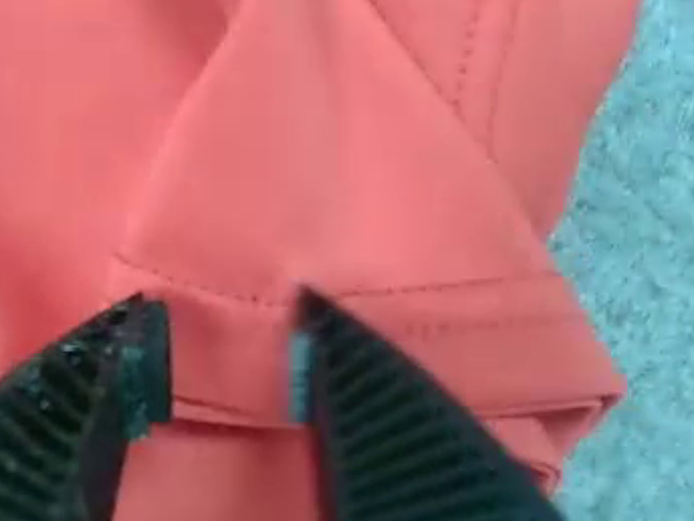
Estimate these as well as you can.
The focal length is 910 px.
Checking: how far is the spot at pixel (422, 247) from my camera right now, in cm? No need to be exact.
16 cm.
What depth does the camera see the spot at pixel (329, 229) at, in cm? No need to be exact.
16 cm.
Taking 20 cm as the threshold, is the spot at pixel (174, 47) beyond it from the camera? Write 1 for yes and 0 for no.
0
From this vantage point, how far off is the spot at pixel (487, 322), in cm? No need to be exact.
16 cm.
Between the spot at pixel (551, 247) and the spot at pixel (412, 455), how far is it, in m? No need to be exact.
0.10 m.
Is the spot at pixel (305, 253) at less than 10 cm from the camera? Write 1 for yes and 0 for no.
0
